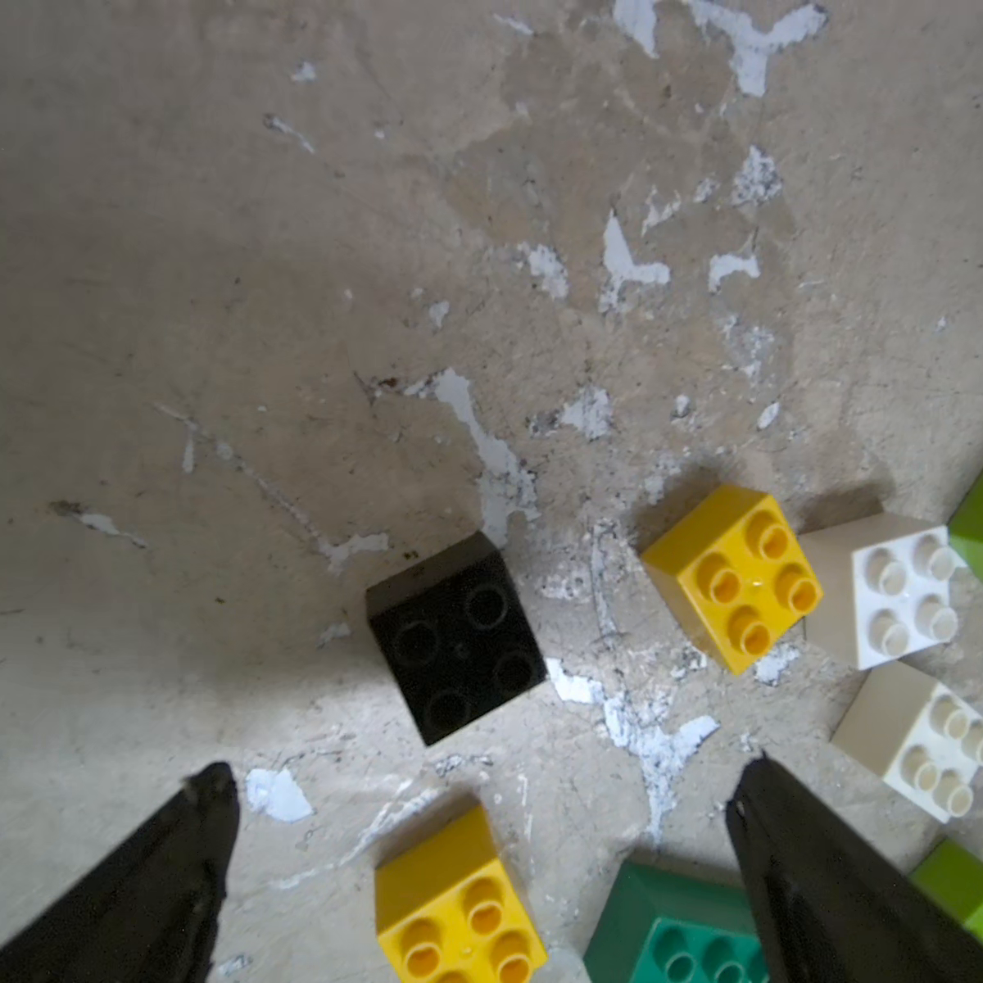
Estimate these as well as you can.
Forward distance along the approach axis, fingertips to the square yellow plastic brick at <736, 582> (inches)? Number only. 2
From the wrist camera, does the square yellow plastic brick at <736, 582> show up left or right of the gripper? right
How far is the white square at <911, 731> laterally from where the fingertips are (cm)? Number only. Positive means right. 12
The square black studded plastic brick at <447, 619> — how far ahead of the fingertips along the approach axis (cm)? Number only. 3
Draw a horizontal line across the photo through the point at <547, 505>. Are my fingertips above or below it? below
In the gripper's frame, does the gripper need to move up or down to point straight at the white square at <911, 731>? down
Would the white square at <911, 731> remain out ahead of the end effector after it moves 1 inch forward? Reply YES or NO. YES
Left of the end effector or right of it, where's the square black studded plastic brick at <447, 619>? left
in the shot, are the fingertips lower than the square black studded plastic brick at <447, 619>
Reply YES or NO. YES
